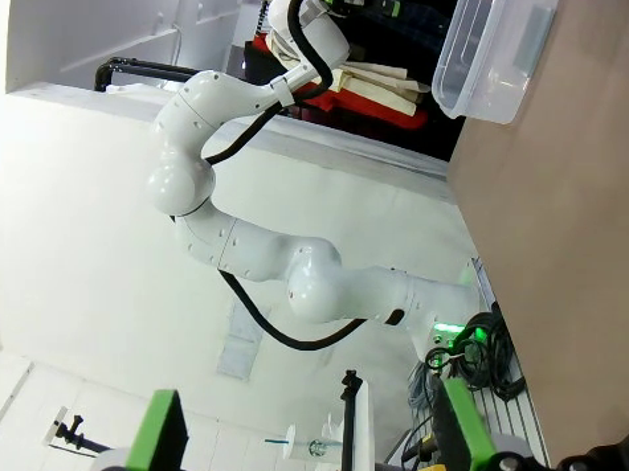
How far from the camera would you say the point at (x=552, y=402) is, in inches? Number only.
16.6

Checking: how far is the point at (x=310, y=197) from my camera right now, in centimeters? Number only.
204.4

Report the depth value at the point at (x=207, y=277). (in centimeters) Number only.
228.9

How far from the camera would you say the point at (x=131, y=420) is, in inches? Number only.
106.6

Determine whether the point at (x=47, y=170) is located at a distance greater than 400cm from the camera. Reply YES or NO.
NO

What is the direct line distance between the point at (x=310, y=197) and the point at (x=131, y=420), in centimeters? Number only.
186.9

